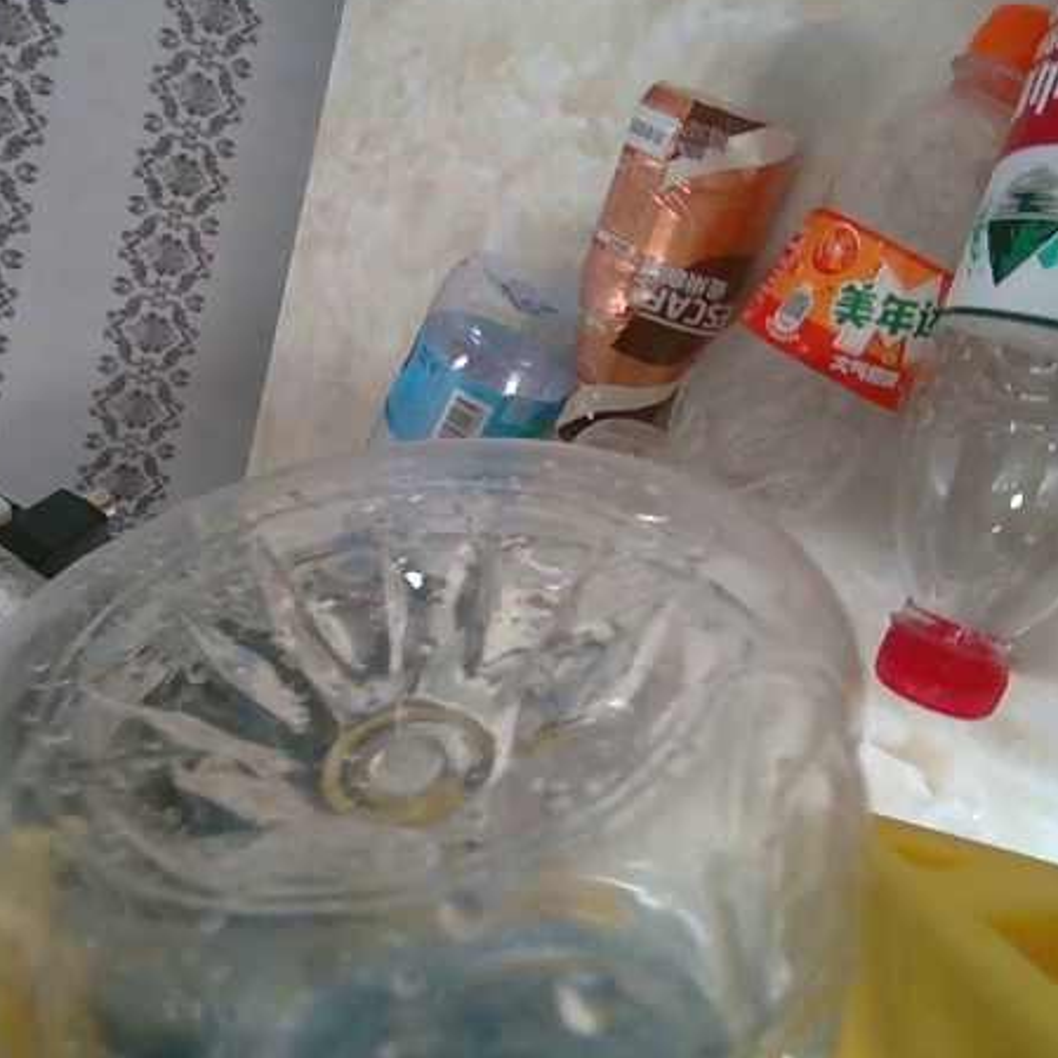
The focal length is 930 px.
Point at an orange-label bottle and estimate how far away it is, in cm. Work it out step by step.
Pixel: (849, 305)
Edges: (815, 371), (887, 238)
Span in pixels = sqrt((887 - 815)^2 + (371 - 238)^2) = 151 px
Real span: about 4.1 cm
Depth = focal length * real span / span in pixels = 930 * 4.1 / 151 = 25.3 cm
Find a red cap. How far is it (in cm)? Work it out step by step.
Pixel: (948, 670)
Edges: (927, 705), (959, 626)
Span in pixels = sqrt((959 - 927)^2 + (705 - 626)^2) = 85 px
Real span: about 2.2 cm
Depth = focal length * real span / span in pixels = 930 * 2.2 / 85 = 24.1 cm
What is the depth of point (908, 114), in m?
0.30
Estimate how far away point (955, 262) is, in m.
0.26
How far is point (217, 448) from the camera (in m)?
0.76
